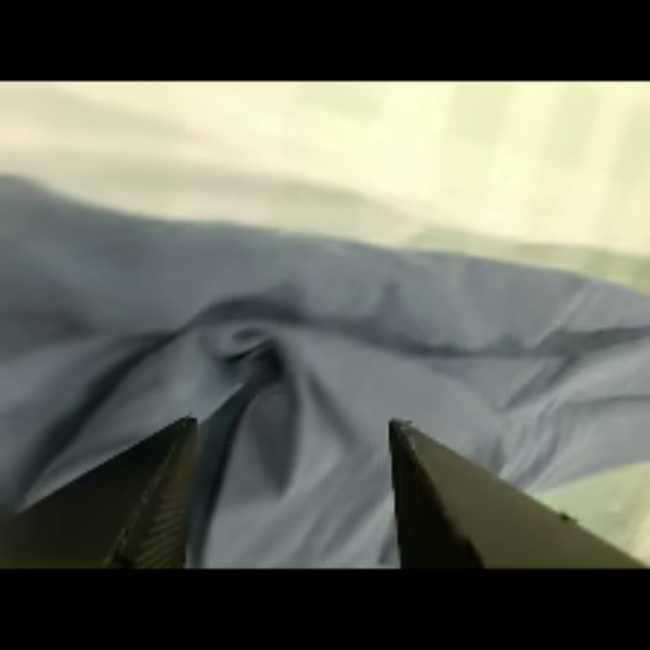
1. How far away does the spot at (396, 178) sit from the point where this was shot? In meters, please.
Somewhere near 0.268 m.
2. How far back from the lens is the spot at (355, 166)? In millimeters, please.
The camera is 251 mm from the spot at (355, 166).
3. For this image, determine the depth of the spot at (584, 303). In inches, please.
The depth is 16.1 in.
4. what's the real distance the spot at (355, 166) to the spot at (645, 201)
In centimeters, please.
About 24.8 cm.
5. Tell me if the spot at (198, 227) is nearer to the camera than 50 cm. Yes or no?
yes
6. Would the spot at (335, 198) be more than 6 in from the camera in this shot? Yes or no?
yes
